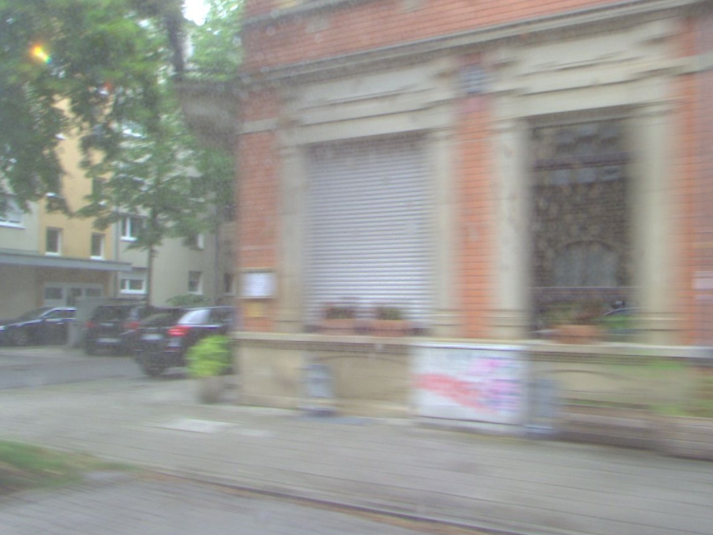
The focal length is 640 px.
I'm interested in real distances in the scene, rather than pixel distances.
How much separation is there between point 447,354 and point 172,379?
8.02 metres

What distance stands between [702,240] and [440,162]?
2.87m

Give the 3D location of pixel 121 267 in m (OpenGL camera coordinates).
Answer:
(-11.84, 0.00, -32.47)

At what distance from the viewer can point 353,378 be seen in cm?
799

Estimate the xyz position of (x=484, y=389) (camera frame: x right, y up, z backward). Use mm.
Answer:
(1361, -1241, -6806)

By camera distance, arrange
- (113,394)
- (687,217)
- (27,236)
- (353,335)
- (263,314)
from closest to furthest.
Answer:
1. (687,217)
2. (353,335)
3. (263,314)
4. (113,394)
5. (27,236)

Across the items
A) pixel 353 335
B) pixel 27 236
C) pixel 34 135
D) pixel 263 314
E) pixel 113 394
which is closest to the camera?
pixel 353 335

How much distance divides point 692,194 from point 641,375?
1.82m

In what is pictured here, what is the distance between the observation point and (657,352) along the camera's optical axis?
251 inches

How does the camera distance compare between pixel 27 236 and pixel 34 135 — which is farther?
pixel 27 236

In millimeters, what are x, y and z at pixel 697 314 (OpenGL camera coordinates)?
(3382, -449, -6364)

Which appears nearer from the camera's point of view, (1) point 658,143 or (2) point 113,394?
(1) point 658,143

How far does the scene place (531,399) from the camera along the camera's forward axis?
23.0 feet

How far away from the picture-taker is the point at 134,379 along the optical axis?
13430 millimetres

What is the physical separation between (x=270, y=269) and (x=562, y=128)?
400cm

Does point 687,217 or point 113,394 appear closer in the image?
point 687,217

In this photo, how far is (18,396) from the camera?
1005 cm

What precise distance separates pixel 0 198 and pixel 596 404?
23.1 m

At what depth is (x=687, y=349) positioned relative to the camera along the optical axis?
6.35 m

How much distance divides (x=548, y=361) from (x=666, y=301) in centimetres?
132

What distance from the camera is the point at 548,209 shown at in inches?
654

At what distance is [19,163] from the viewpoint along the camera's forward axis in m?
19.6

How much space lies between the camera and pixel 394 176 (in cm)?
814
